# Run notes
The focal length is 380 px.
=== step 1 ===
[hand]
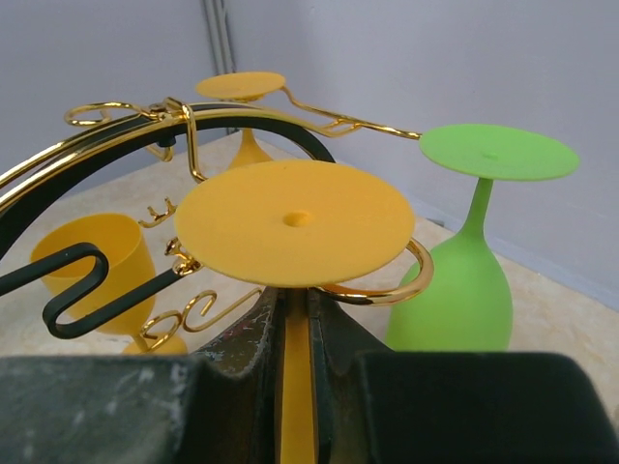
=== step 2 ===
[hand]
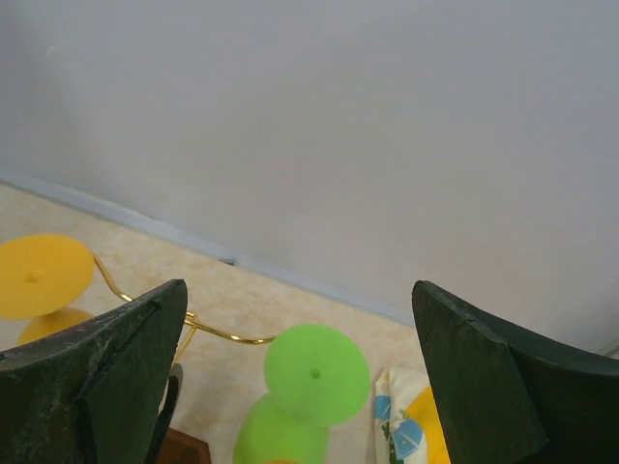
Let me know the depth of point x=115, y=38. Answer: 46.8cm or so.
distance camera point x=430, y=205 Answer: It's roughly 52.5cm from the lens.
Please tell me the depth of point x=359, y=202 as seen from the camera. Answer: The camera is 54.7cm from point x=359, y=202.
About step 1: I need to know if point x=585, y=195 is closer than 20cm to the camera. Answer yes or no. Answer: No.
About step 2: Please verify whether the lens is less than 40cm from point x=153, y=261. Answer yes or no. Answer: No.
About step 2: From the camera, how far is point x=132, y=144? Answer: Somewhere near 56.9cm.
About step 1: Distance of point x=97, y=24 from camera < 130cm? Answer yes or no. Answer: Yes.
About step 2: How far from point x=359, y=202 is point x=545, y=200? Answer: The distance is about 24.1cm.
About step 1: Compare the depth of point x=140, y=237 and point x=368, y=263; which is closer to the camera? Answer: The nearer one is point x=368, y=263.
